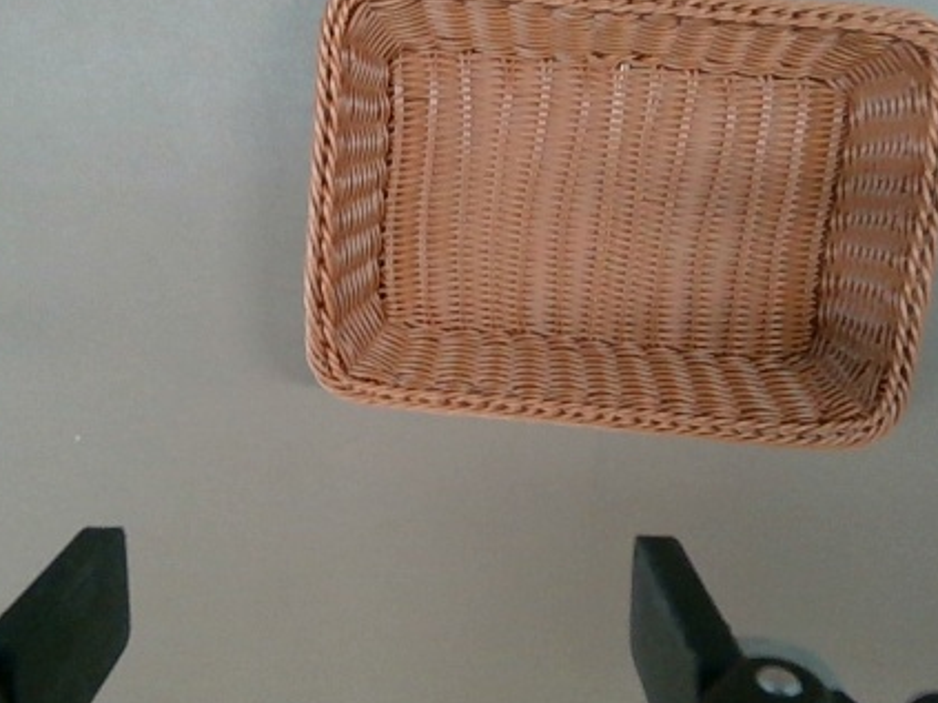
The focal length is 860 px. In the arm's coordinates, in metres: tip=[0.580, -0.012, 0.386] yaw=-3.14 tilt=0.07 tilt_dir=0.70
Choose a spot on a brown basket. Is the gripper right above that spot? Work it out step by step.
Brown basket: pixel (608, 205)
Where the gripper would land: (449, 276)
Gap right in the image: about 0.100 m
Gap up in the image: about 0.045 m
Image right, in the arm's axes = (cos(yaw), sin(yaw)) = (cos(-3.14), sin(-3.14)) = (-1.000, -0.002)
Image up, in the arm's axes = (-sin(yaw), cos(yaw)) = (0.002, -1.000)
Move = gap right * image right + gap up * image up = 0.100 * (-1.000, -0.002) + 0.045 * (0.002, -1.000) = (-0.100, -0.045) m
Goal = tip + move = (0.580, -0.012) + (-0.100, -0.045) = (0.480, -0.057) m
Length of the move = sqrt((-0.100)^2 + (-0.045)^2) = 0.110 m
Lined up (within 0.02 m)? 0.110 >= 0.02, so no
